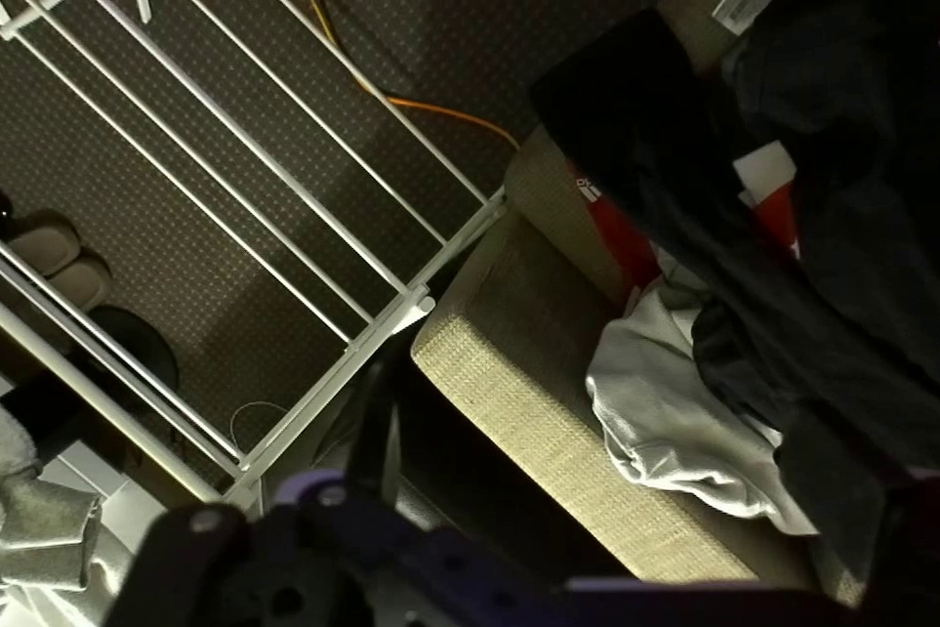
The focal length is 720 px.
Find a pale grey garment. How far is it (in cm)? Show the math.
Pixel: (683, 445)
Edges: (616, 468), (729, 410)
Apparent size = sqrt((729 - 616)^2 + (468 - 410)^2) = 127 px
Actual size: about 13.2 cm
Distance = focal length * actual size / apparent size = 720 * 13.2 / 127 = 74.8 cm
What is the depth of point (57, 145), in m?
1.541
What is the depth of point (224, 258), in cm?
156.9
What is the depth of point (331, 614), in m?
0.116
